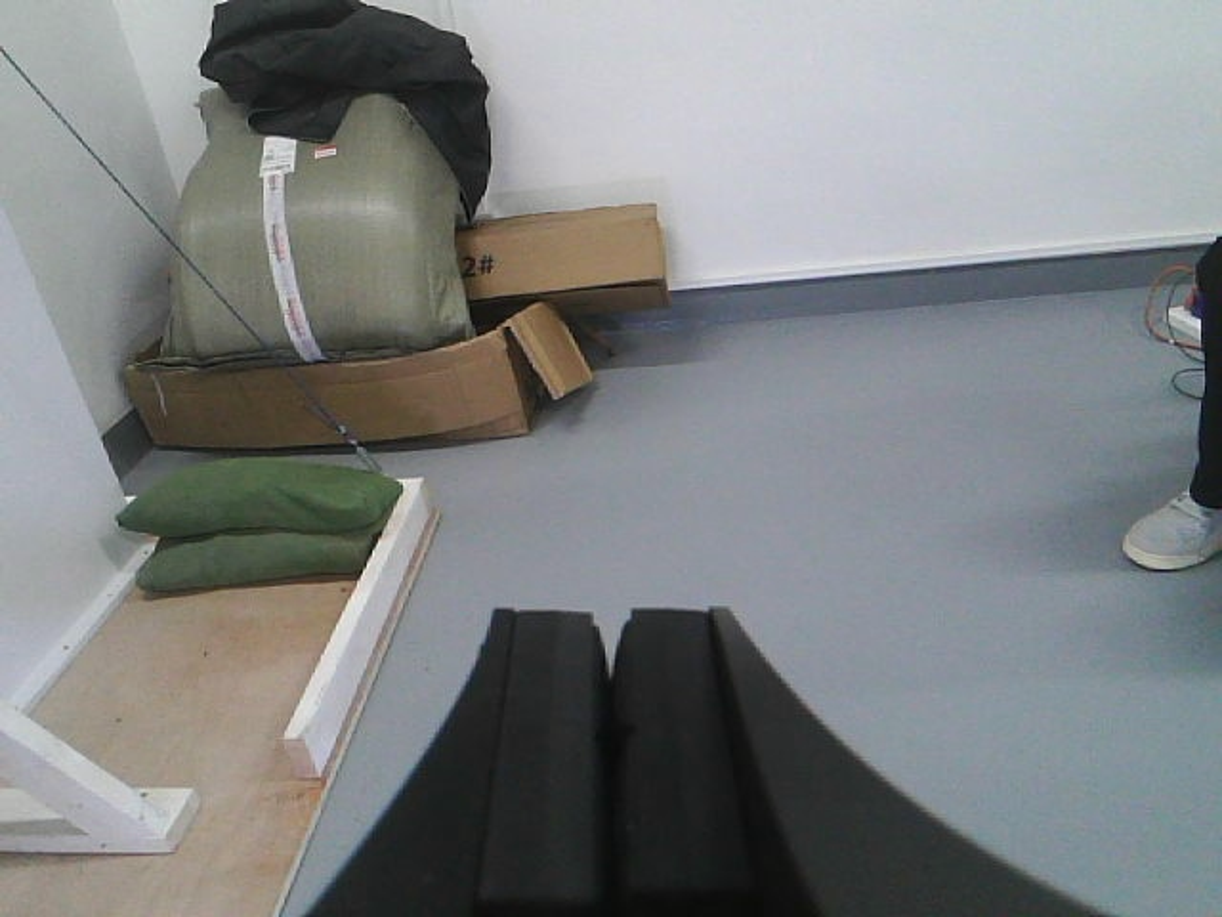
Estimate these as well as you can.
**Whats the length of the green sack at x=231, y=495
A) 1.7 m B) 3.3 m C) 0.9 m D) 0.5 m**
D

